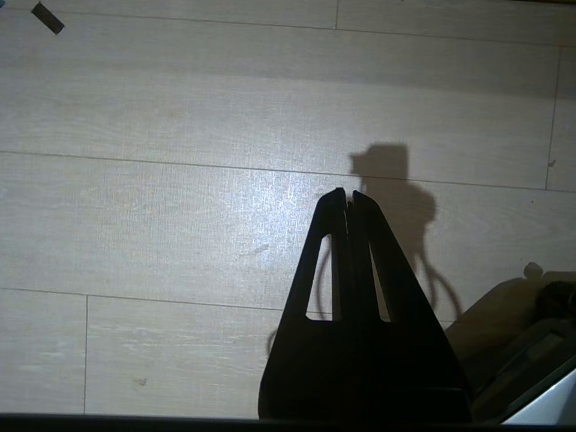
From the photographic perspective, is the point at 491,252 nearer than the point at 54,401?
Yes

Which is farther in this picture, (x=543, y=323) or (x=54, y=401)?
(x=54, y=401)

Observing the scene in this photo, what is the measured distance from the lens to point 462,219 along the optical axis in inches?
21.09

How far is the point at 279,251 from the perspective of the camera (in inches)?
22.00

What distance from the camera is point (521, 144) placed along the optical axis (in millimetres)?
521

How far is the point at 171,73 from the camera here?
21.71 inches

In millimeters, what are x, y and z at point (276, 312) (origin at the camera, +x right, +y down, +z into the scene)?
(-15, 139, 566)

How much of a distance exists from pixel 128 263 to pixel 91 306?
0.287 ft

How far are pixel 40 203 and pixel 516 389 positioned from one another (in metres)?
0.63

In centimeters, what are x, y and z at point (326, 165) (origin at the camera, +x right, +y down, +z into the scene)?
(5.4, -7.1, 54.5)

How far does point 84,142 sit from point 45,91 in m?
0.09

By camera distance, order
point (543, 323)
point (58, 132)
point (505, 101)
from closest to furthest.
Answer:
1. point (543, 323)
2. point (505, 101)
3. point (58, 132)

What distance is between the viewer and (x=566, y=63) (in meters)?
0.51

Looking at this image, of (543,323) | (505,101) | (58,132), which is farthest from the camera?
(58,132)

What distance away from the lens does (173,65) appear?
0.55m

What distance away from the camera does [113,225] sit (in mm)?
576

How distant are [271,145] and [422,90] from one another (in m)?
0.22

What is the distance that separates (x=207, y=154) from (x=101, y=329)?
0.994 feet

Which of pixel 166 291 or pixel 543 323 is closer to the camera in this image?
pixel 543 323

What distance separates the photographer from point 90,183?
57.3 centimetres

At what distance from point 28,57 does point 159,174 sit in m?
0.24

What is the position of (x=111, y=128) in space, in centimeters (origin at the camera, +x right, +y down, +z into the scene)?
(-24.7, -12.3, 56.5)

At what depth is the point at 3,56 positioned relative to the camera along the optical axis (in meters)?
0.57
